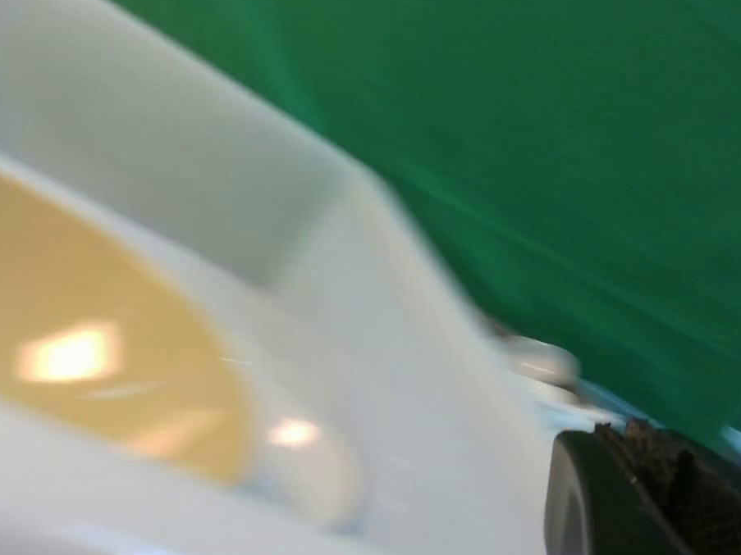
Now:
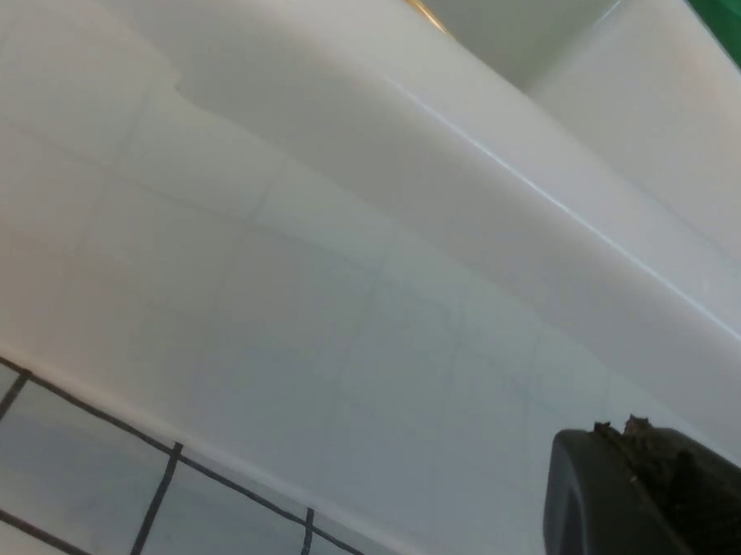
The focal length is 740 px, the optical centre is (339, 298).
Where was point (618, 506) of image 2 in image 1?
on the gripper
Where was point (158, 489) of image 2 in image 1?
out of view
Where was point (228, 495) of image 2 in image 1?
out of view
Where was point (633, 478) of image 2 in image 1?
on the gripper
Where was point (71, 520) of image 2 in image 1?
out of view
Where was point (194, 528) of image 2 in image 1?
out of view
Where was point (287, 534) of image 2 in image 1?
out of view
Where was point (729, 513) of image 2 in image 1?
on the gripper
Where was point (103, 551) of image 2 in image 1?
out of view
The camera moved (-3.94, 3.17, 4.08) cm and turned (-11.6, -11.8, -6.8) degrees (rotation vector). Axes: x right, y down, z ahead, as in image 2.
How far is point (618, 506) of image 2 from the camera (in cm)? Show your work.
Same point in image 1: it moves with the camera, so can't triangulate
Depth ≈ 9.3 cm
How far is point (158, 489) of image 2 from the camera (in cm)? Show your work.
Same point in image 1: out of view, so can't triangulate
Depth ≈ 22.8 cm
